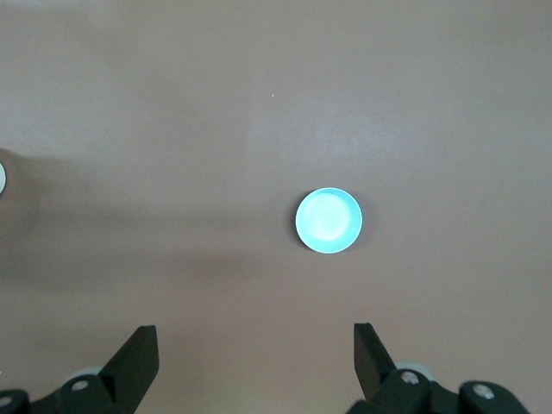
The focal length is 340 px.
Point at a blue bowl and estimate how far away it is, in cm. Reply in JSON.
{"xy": [329, 219], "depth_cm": 64.0}
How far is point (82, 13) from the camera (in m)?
0.61
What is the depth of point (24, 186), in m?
0.65
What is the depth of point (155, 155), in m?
0.64
